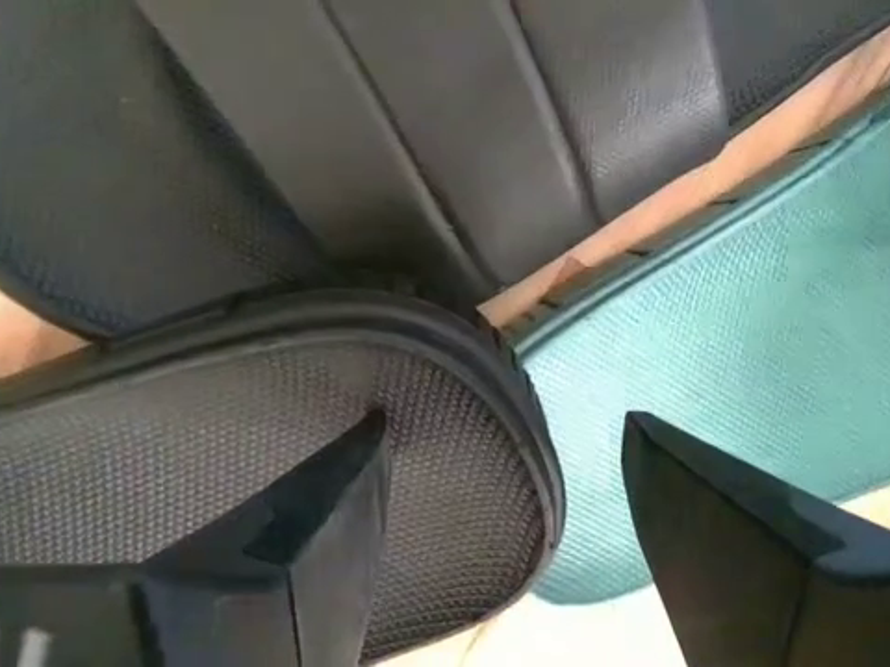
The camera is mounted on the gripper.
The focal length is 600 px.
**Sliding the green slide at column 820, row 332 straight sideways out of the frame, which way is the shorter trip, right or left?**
right

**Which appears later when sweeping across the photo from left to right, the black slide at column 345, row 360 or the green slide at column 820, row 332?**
the green slide

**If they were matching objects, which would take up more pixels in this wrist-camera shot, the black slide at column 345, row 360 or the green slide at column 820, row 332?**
the black slide

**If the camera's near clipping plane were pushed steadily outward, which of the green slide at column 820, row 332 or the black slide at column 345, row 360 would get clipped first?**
the black slide

